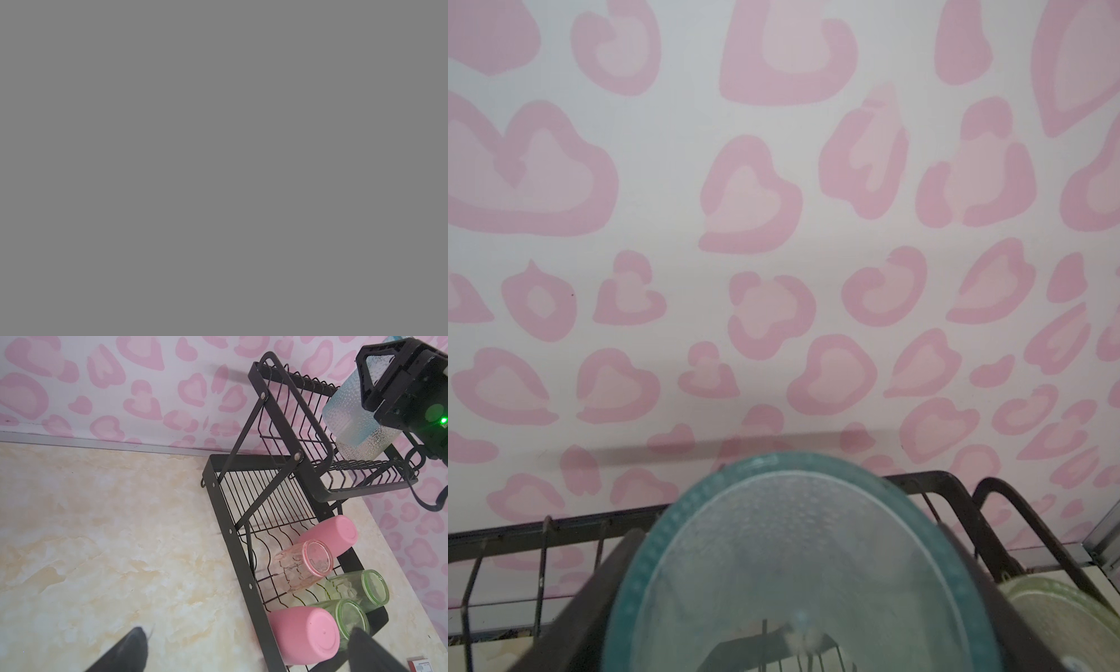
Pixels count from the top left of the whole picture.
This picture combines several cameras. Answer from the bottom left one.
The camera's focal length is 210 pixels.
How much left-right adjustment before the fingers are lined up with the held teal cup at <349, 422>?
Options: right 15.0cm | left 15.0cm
right 15.0cm
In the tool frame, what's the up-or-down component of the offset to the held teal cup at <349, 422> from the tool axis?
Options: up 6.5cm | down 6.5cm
up 6.5cm
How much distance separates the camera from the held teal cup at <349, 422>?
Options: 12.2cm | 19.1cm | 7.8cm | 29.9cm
29.9cm
